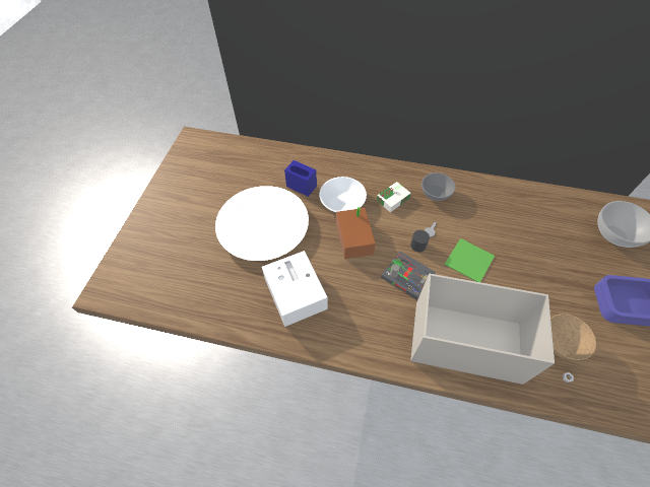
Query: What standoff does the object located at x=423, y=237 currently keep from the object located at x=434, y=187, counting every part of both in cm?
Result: 11
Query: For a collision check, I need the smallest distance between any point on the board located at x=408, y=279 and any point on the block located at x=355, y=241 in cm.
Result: 5
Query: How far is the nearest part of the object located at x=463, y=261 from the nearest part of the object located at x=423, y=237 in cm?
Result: 5
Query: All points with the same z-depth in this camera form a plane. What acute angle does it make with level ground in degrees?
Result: 33
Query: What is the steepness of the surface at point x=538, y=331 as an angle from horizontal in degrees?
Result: 90
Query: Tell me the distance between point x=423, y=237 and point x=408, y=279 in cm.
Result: 10
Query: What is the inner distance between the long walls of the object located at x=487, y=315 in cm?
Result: 12
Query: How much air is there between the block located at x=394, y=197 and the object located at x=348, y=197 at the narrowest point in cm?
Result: 3
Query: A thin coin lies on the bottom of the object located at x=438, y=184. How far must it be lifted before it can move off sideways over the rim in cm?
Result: 3
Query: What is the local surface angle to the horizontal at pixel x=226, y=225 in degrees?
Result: 25
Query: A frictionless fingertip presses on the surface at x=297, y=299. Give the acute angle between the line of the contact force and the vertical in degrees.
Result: 0
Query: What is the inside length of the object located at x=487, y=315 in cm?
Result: 21
